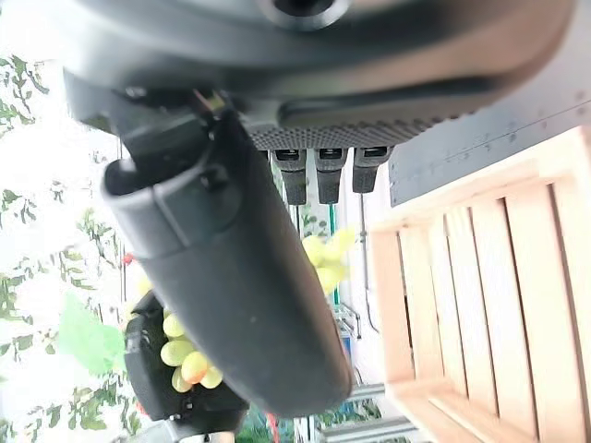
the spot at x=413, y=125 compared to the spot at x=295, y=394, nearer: The spot at x=413, y=125.
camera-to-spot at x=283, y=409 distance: 9.9 cm.
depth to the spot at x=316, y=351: 9.0 cm.
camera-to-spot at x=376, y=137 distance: 8.0 cm.
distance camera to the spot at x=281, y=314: 7.8 cm.
